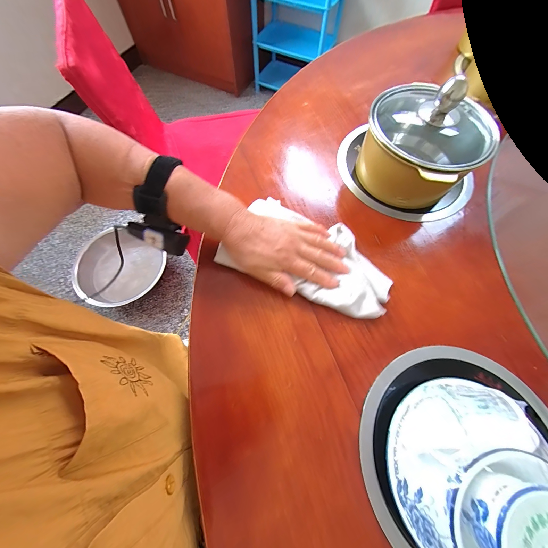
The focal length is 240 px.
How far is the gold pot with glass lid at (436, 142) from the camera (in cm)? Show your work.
Edge pixels: (361, 185), (477, 102)
True size ≈ 20.0 cm
Size in the image = √((477 - 361)² + (185 - 102)²) = 143 px
Distance = focal length · true size / size in the image = 240 · 20.0 / 143 = 33.6 cm
